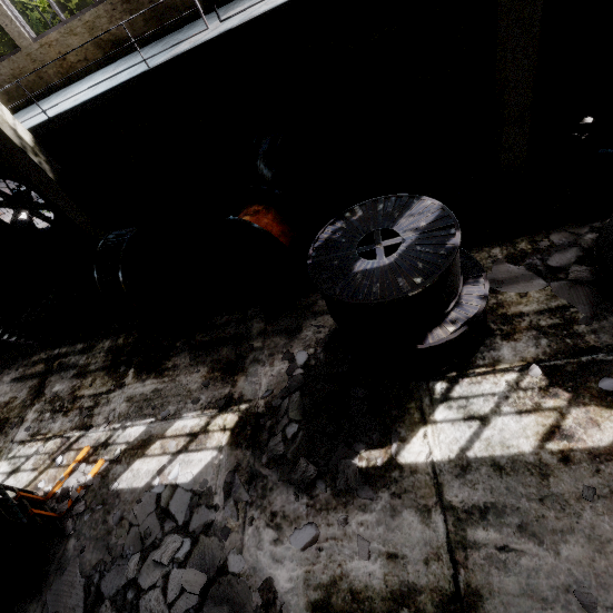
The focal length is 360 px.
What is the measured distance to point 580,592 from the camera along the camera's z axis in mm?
3405

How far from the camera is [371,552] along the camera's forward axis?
425 centimetres

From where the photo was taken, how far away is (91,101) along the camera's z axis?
6936 millimetres

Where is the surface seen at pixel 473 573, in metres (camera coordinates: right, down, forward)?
(1.84, 2.95, 3.80)

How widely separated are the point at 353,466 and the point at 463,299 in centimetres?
279

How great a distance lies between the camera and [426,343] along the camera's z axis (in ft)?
15.5

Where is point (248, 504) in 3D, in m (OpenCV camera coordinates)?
(-0.85, 2.93, 5.15)

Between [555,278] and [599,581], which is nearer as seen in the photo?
[599,581]

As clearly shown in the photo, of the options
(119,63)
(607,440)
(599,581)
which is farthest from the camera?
(119,63)

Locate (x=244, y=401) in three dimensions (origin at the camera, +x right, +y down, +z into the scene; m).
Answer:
(-1.11, 1.71, 6.32)

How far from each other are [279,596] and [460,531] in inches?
92.8

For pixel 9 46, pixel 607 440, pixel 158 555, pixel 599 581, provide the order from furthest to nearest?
pixel 9 46 → pixel 158 555 → pixel 607 440 → pixel 599 581

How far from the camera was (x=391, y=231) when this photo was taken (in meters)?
5.11

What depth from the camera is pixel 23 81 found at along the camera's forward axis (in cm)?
888

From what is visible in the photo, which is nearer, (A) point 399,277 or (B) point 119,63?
(A) point 399,277

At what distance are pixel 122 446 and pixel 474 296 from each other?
21.9ft

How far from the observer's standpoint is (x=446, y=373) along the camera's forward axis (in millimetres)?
5267

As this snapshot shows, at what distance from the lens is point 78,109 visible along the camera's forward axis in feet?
23.1

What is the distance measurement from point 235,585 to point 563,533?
3990 millimetres

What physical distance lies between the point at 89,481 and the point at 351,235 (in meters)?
6.34

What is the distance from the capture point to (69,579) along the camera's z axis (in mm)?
5414

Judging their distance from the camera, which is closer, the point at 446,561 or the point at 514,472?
the point at 446,561

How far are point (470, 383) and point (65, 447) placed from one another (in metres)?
7.78
